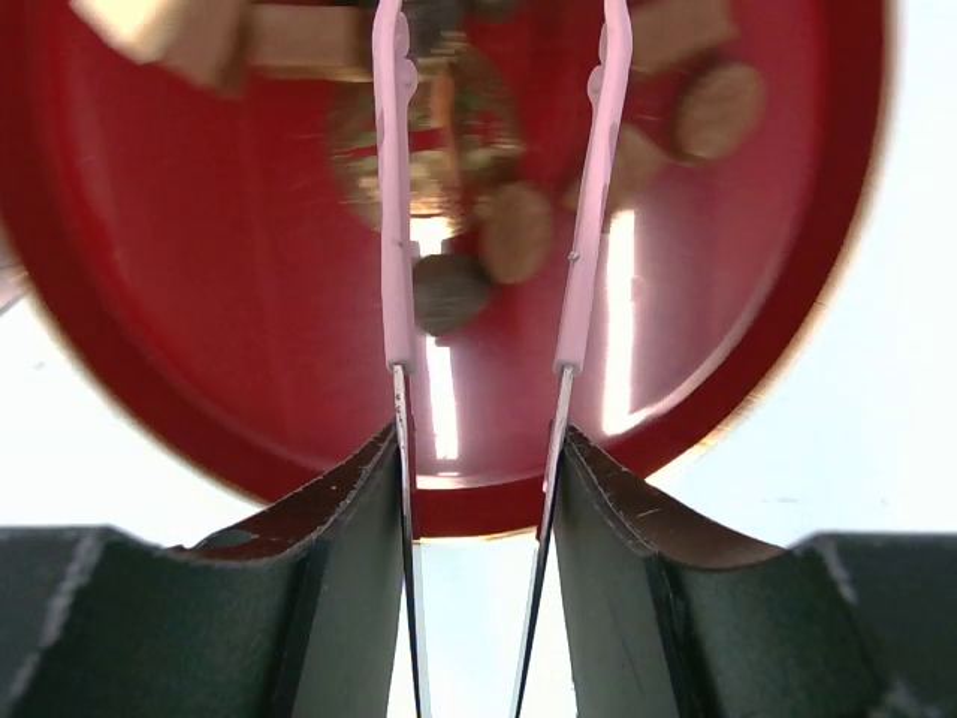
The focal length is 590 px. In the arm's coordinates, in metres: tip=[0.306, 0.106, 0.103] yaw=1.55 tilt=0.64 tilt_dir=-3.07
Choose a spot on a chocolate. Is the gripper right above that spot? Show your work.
Chocolate: at (450, 283)
Going straight down, the gripper lands at: (497, 351)
Error right in the image ~ -0.016 m
Error up in the image ~ 0.029 m
Image right, in the arm's axes = (cos(yaw), sin(yaw)) = (cos(1.55), sin(1.55)) = (0.021, 1.000)
Image up, in the arm's axes = (-sin(yaw), cos(yaw)) = (-1.000, 0.021)
Move = error right * image right + error up * image up = -0.016 * (0.021, 1.000) + 0.029 * (-1.000, 0.021) = (-0.029, -0.015) m
Target = tip + move = (0.306, 0.106) + (-0.029, -0.015) = (0.277, 0.091) m
Distance to move = sqrt((-0.029)**2 + (-0.015)**2) = 0.033 m
Lined up (within 0.02 m)? 0.033 >= 0.02, so no
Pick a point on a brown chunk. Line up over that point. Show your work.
Brown chunk: at (516, 232)
Going straight down, the gripper lands at: (497, 351)
Error right in the image ~ 0.007 m
Error up in the image ~ 0.046 m
Image right, in the arm's axes = (cos(yaw), sin(yaw)) = (cos(1.55), sin(1.55)) = (0.021, 1.000)
Image up, in the arm's axes = (-sin(yaw), cos(yaw)) = (-1.000, 0.021)
Move = error right * image right + error up * image up = 0.007 * (0.021, 1.000) + 0.046 * (-1.000, 0.021) = (-0.046, 0.008) m
Target = tip + move = (0.306, 0.106) + (-0.046, 0.008) = (0.260, 0.114) m
Distance to move = sqrt((-0.046)**2 + 0.008**2) = 0.047 m
Lined up already (within 0.02 m)? 0.047 >= 0.02, so no
